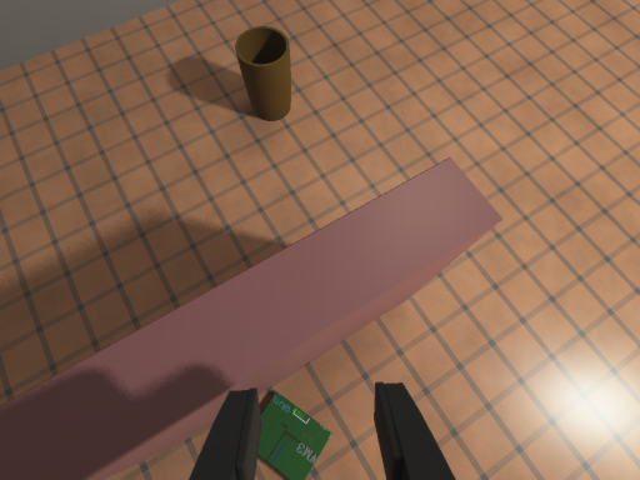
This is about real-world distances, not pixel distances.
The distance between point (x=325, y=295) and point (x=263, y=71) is 24.7 cm.
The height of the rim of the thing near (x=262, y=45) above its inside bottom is 7.0 cm.
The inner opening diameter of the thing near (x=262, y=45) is 4.2 cm.
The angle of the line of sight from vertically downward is 21°.
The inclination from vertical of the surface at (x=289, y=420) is 90°.
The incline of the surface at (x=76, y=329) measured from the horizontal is 0°.
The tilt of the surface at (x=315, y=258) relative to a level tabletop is 0°.
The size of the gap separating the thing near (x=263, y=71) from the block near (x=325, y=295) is 18.5 cm.
